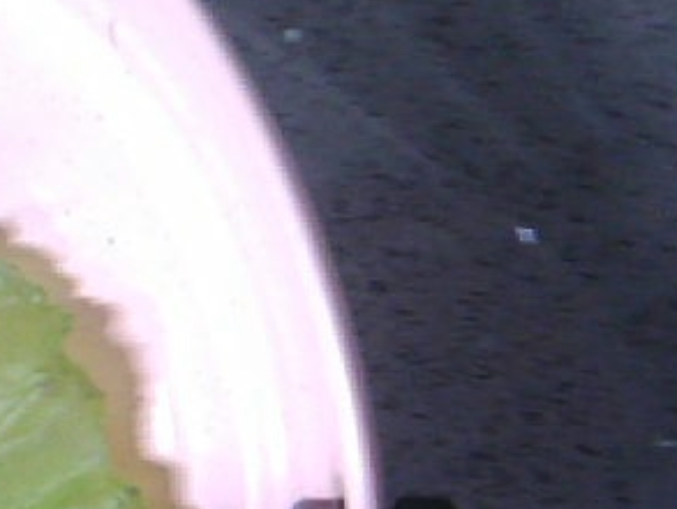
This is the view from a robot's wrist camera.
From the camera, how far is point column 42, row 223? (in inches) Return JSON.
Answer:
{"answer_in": 6.0}
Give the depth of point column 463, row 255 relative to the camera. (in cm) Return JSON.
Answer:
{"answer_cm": 25.6}
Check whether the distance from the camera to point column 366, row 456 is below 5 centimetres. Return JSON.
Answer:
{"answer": false}
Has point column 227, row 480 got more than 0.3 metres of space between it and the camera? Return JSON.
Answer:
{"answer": false}
